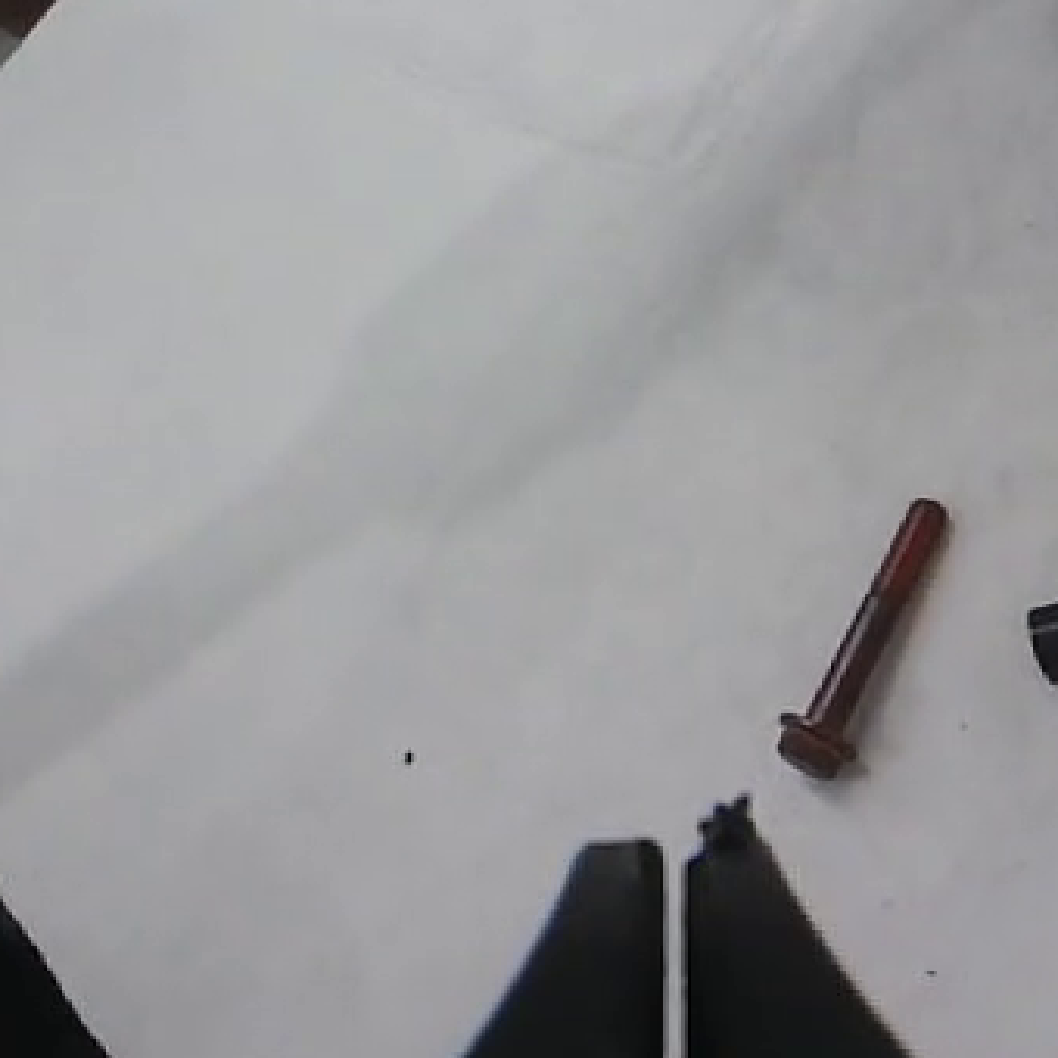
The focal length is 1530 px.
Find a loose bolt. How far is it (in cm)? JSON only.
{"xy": [863, 636], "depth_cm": 38.0}
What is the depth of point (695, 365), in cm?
45.2
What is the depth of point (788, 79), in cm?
48.3
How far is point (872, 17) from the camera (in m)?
0.476
